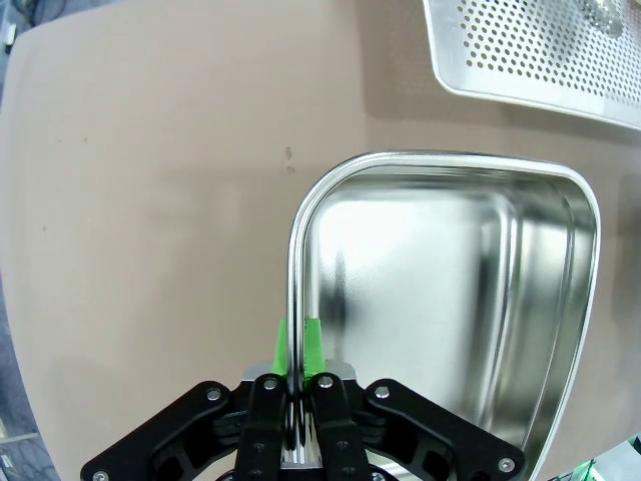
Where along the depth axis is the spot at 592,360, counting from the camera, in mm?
340 mm.
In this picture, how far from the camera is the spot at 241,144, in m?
0.291 m.
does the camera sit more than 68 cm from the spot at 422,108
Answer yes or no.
No.
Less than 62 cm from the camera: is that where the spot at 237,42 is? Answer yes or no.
Yes.
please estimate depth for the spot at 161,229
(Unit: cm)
29.3 cm.
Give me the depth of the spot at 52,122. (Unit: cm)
27.3 cm.
